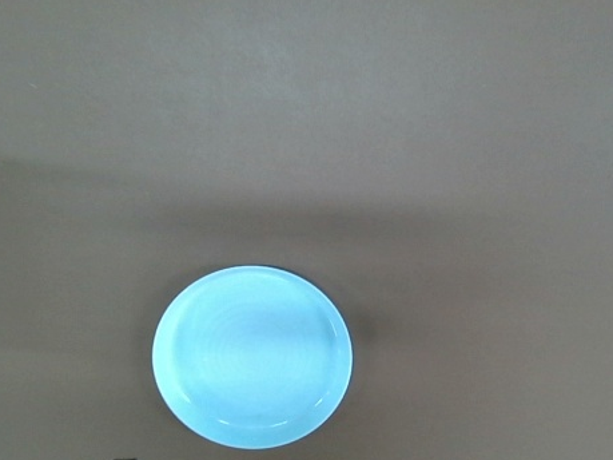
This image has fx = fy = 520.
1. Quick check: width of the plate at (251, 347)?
About 0.187 m.
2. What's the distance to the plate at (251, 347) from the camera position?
About 0.497 m.
